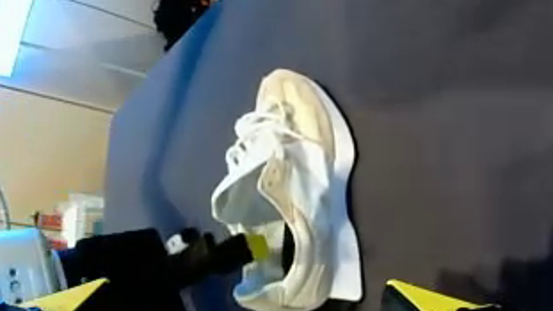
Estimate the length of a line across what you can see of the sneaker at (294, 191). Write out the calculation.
Actual size: about 13.6 cm
Edges: (211, 196), (344, 189)
Size in pixels = sqrt((344 - 211)^2 + (196 - 189)^2) = 133 px
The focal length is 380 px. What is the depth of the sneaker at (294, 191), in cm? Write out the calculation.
Depth = focal length * actual size / size in pixels = 380 * 13.6 / 133 = 38.9 cm
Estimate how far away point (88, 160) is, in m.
2.262
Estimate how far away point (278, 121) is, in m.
0.392
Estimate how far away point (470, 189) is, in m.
0.286
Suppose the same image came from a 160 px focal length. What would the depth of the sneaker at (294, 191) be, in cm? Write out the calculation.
Depth = focal length * actual size / size in pixels = 160 * 13.6 / 133 = 16.4 cm
